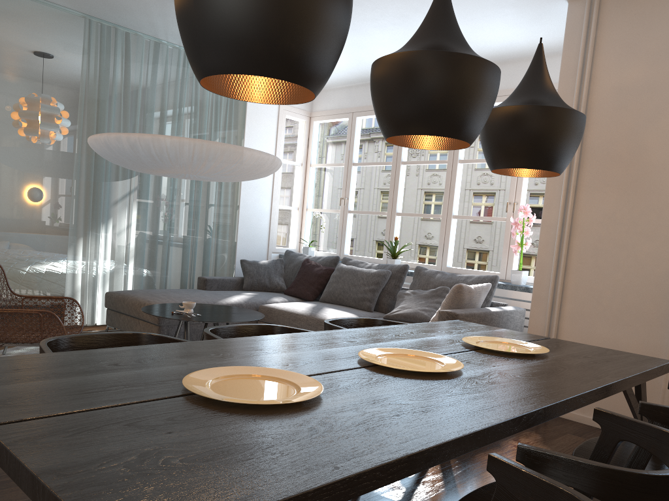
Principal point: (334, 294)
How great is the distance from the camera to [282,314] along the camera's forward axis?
5020mm

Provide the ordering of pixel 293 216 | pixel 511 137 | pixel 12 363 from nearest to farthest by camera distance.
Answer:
pixel 12 363 < pixel 511 137 < pixel 293 216

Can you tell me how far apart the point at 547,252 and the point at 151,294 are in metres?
3.25

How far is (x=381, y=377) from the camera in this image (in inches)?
68.0

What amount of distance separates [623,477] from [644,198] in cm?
289

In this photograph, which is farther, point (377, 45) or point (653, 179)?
point (377, 45)

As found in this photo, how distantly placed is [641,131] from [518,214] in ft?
5.30

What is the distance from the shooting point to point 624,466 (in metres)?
1.78

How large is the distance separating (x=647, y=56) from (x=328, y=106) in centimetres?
385

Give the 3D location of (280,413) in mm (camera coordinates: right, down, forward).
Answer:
(-121, 270, 1296)

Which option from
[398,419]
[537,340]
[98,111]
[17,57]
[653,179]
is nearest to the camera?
[398,419]

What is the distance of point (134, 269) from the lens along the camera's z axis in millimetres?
5593

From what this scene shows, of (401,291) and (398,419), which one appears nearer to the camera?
(398,419)

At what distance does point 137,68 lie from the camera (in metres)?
5.35

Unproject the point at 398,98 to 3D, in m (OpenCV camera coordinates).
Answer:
(0.19, -0.59, 1.72)

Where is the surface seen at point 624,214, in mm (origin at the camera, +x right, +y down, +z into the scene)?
(1822, -497, 3632)

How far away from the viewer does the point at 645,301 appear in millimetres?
3554

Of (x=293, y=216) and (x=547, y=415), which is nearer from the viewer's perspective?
(x=547, y=415)

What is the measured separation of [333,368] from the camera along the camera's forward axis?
179 centimetres

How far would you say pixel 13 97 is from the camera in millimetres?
4650

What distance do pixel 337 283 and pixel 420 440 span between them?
14.2 ft

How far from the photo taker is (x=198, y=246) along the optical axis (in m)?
6.07

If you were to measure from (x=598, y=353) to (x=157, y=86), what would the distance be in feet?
15.4
